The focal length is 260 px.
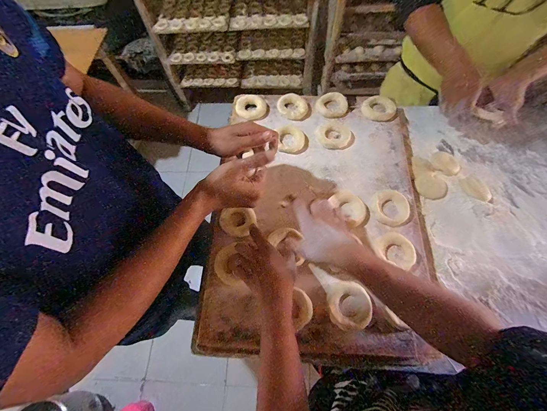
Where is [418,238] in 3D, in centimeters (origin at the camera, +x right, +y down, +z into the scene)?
(29.6, 6.7, 52.5)

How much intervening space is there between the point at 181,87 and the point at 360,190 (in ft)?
5.34

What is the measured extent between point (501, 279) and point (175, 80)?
74.51 inches

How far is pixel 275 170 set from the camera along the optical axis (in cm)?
59.4

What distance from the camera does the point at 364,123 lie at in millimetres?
648

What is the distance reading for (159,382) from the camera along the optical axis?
125.4 cm

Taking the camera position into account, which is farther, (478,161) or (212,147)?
(478,161)

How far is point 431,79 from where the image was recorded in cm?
72.7

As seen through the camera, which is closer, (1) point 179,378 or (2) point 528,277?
(2) point 528,277

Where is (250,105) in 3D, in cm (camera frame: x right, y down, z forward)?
(-5.9, -25.7, 66.4)

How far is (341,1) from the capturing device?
4.066 ft

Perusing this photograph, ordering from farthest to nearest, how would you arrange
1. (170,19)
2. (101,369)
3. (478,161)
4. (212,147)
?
(170,19) > (101,369) > (478,161) > (212,147)

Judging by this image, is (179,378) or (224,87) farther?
(224,87)

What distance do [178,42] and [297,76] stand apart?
745mm

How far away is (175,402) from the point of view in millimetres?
1224

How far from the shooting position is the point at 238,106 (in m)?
0.67

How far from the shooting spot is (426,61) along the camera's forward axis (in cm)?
70.4

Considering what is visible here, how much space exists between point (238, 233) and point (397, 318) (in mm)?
334

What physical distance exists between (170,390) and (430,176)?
144.8cm

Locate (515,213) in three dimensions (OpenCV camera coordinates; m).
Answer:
(0.543, 0.018, 0.576)

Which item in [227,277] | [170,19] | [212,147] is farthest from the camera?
[170,19]

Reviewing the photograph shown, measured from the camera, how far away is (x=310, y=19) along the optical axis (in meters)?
1.34

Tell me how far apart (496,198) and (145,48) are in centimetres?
192.9
